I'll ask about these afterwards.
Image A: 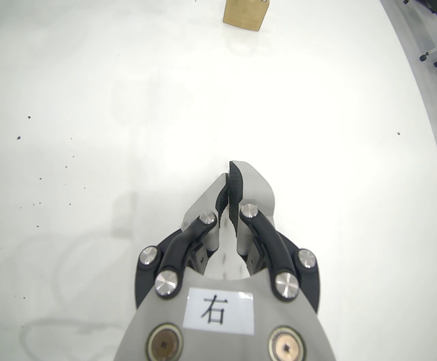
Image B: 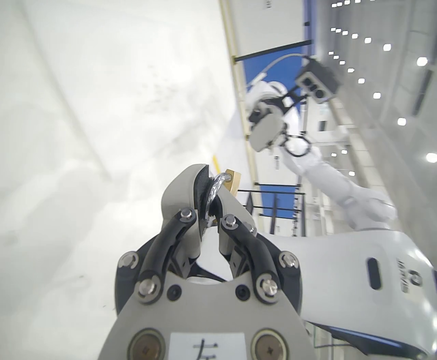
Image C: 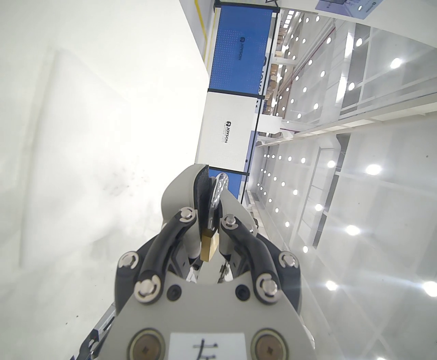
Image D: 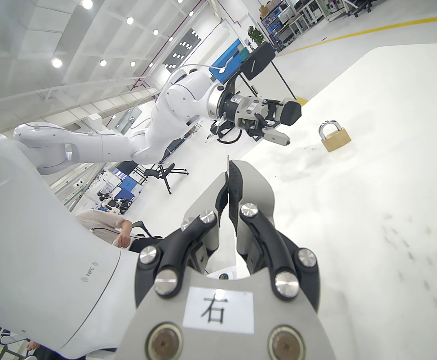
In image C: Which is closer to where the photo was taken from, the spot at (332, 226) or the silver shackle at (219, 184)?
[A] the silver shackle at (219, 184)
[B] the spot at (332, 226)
[A]
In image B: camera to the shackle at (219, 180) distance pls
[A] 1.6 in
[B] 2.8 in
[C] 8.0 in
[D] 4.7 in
[D]
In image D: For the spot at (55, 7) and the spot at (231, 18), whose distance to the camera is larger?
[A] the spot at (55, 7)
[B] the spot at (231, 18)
[B]
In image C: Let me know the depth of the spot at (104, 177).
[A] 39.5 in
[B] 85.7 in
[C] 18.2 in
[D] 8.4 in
[D]
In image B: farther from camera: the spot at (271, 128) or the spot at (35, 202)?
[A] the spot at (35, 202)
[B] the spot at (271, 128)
[B]
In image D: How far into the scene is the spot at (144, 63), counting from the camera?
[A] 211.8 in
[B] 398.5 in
[A]
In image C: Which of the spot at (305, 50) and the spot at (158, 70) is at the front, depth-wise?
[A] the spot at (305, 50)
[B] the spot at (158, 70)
[B]
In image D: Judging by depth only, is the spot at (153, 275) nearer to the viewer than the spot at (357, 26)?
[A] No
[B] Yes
[B]
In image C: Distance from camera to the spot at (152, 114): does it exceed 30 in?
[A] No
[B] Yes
[A]
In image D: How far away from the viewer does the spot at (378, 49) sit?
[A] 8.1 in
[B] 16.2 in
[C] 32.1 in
[B]
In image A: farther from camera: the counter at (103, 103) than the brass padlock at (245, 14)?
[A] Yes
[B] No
[B]
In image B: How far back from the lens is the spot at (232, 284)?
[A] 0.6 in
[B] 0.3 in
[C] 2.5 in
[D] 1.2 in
[C]
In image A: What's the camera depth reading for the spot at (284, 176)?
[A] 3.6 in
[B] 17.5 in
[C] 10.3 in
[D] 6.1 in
[D]
